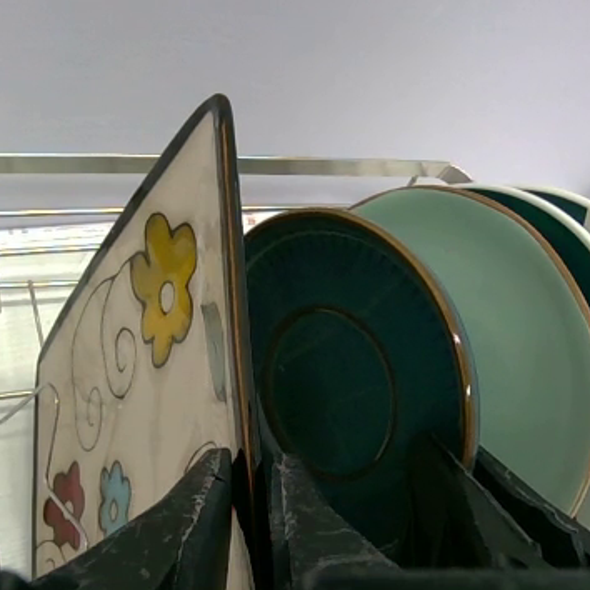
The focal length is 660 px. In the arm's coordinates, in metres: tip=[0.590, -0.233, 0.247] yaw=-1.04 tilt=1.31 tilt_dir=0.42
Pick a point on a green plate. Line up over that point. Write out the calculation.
Green plate: at (527, 319)
Going straight down, the gripper lands at: (252, 466)
Error right in the image ≈ 0.138 m
Error up in the image ≈ 0.094 m
Image right, in the arm's axes = (cos(yaw), sin(yaw)) = (cos(-1.04), sin(-1.04)) = (0.506, -0.862)
Image up, in the arm's axes = (-sin(yaw), cos(yaw)) = (0.862, 0.506)
Move = error right × image right + error up × image up = 0.138 × (0.506, -0.862) + 0.094 × (0.862, 0.506) = (0.151, -0.071) m
Target = tip + move = (0.590, -0.233) + (0.151, -0.071) = (0.741, -0.304) m
Length of the move = √(0.151² + (-0.071)²) = 0.167 m
Lined up before the move (within 0.02 m)? 0.167 ≥ 0.02, so no
